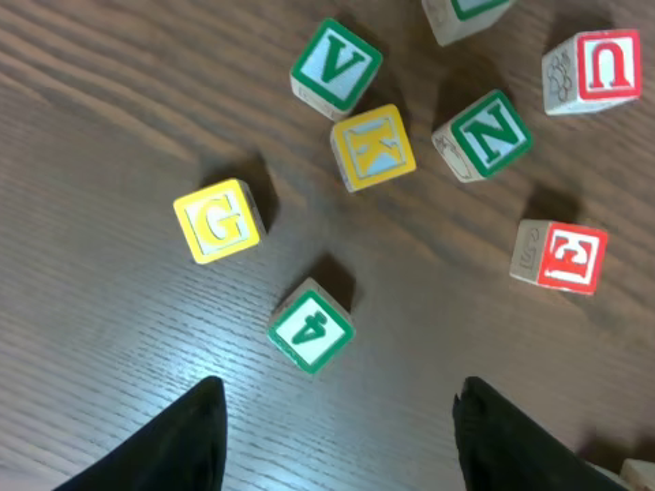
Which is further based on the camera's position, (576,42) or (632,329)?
(632,329)

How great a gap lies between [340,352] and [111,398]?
0.395 feet

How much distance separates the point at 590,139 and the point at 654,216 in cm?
5.5

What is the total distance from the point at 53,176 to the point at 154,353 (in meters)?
0.10

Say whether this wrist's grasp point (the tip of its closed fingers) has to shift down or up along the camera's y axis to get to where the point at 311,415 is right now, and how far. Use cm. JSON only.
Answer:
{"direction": "down", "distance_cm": 5.6}

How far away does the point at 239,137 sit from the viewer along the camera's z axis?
221mm

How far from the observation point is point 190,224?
19.3cm

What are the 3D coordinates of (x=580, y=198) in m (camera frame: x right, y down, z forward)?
(0.133, -0.025, 0.229)

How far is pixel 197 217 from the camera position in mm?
193

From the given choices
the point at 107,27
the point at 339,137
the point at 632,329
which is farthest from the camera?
the point at 632,329

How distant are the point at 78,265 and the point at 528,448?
223mm

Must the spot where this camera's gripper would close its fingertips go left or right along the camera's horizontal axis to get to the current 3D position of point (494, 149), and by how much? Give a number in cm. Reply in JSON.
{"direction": "right", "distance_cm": 7.3}

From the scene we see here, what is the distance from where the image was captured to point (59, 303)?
224 mm

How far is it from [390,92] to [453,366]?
5.75 inches

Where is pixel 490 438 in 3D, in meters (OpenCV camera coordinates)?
(0.026, 0.031, 0.070)

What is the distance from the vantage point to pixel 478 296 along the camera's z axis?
231mm

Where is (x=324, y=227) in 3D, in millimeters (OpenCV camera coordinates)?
(-2, -9, 226)

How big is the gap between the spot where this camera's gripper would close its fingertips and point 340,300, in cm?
13.4

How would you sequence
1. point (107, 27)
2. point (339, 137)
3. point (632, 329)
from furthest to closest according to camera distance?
point (632, 329), point (107, 27), point (339, 137)

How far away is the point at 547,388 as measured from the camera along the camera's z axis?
0.24m

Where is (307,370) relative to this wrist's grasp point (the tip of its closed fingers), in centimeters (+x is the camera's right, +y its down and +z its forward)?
(-1.0, 2.3, 10.5)

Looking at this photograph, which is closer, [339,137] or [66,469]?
[339,137]

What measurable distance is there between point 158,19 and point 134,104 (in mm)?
42

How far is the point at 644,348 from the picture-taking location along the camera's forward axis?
0.24 meters

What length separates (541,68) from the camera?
0.731 feet

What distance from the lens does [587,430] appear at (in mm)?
240
